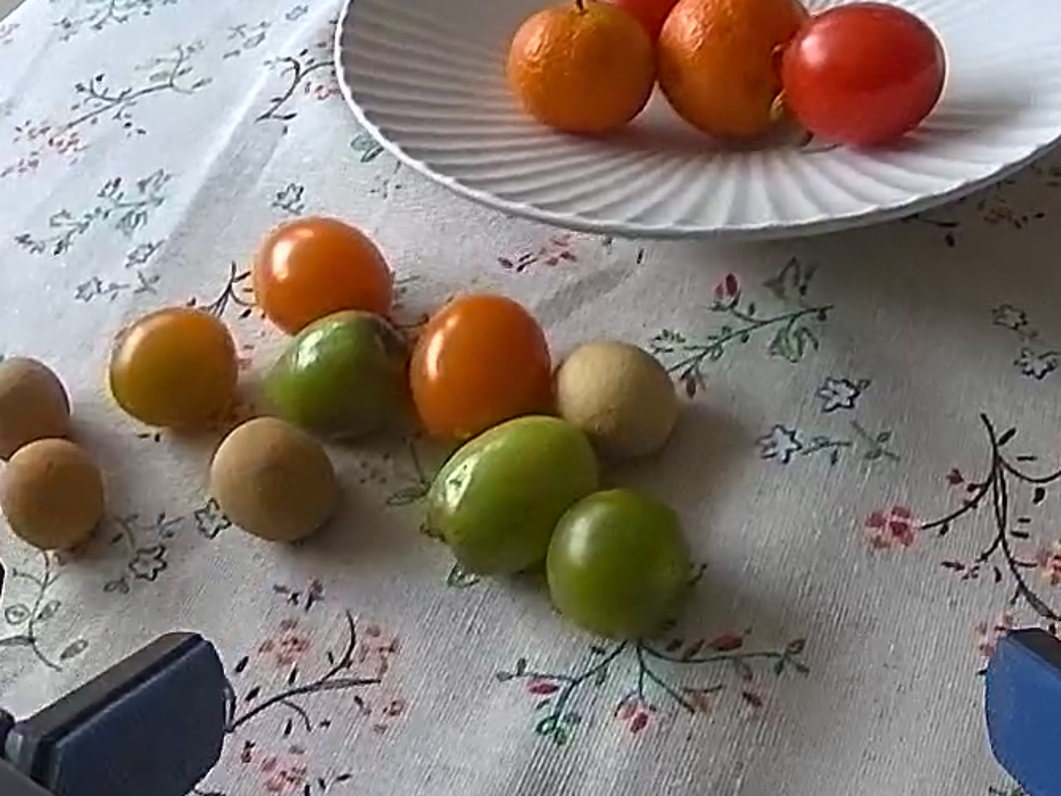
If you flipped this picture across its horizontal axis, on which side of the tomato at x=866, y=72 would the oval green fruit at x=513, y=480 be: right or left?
Left.
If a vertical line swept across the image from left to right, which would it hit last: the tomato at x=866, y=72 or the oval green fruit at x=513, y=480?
The tomato.
